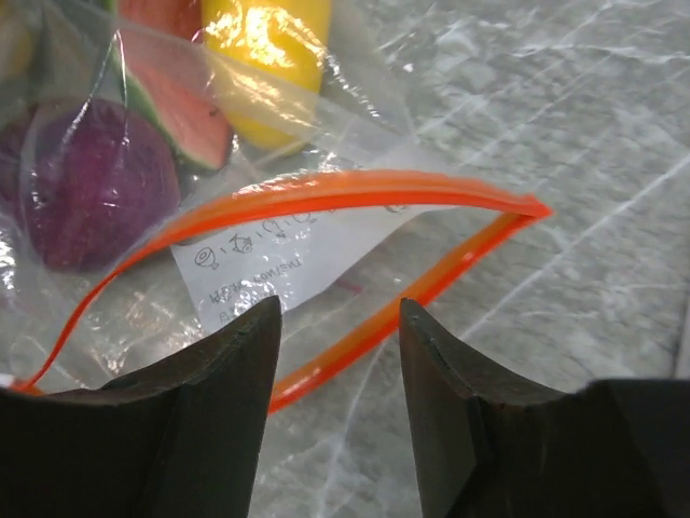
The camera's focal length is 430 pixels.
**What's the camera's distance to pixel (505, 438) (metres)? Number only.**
0.049

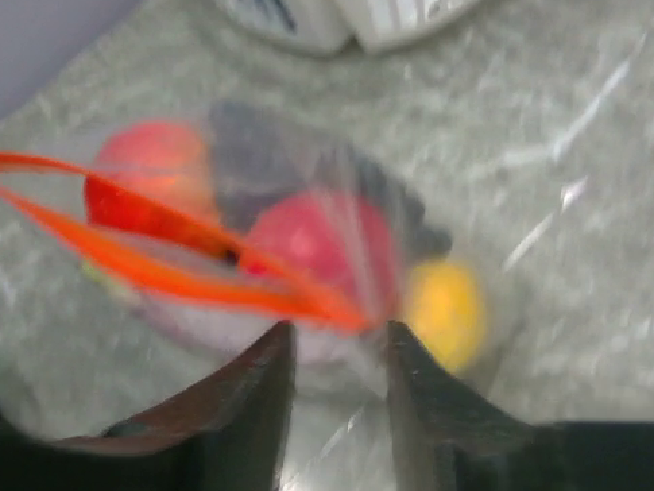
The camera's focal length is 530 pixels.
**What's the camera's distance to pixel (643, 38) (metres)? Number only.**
0.405

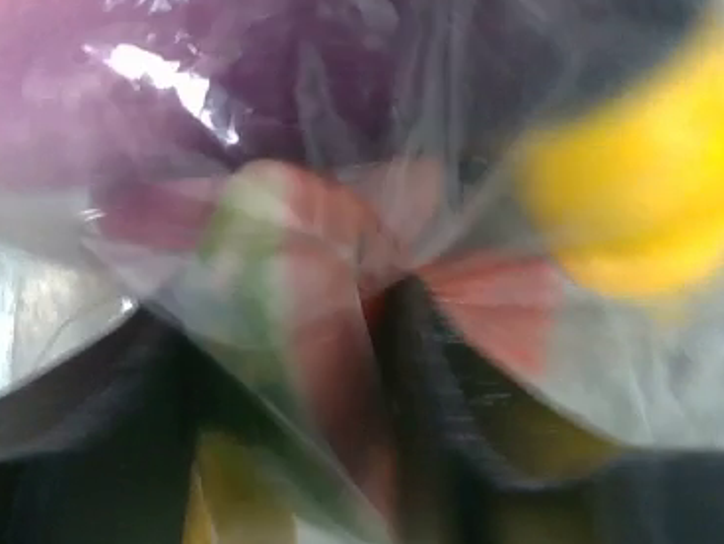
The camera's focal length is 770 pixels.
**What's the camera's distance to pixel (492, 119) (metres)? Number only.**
0.148

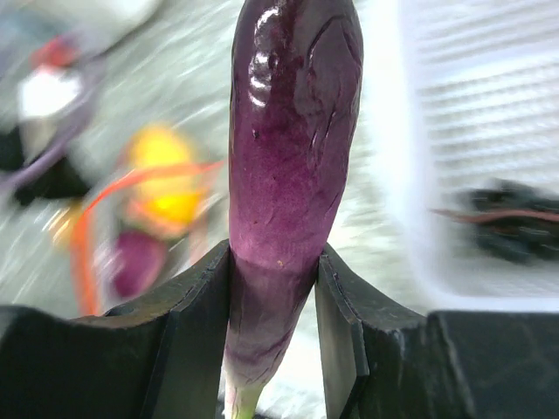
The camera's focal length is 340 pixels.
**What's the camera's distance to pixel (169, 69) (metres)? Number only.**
0.467

